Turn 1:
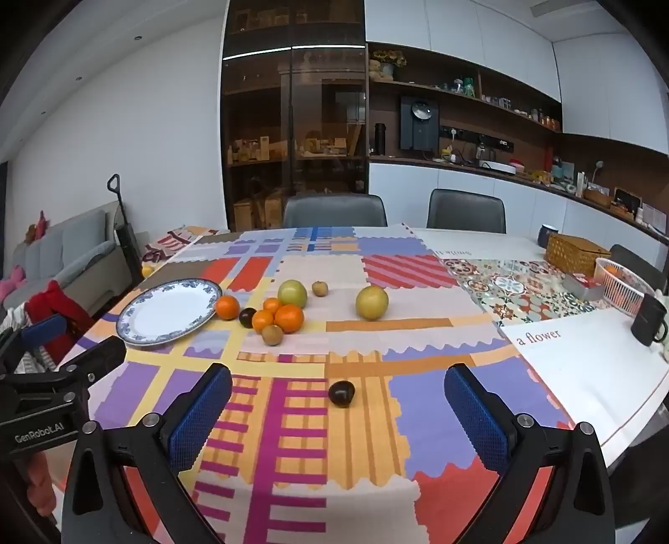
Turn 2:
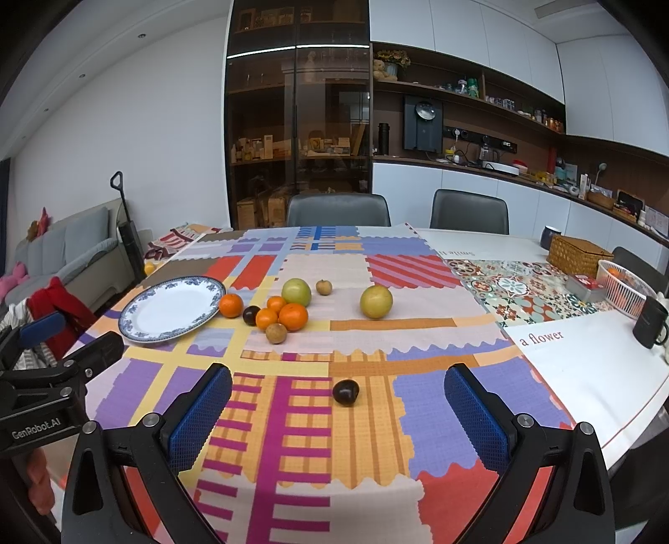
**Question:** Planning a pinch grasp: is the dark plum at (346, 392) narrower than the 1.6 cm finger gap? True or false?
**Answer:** False.

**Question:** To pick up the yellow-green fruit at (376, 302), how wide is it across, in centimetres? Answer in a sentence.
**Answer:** To fit around the yellow-green fruit at (376, 302), the fingers should spread 4.8 cm.

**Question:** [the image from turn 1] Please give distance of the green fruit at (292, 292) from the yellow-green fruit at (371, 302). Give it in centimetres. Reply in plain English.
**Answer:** Straight-line distance, the green fruit at (292, 292) to the yellow-green fruit at (371, 302): 12.2 cm.

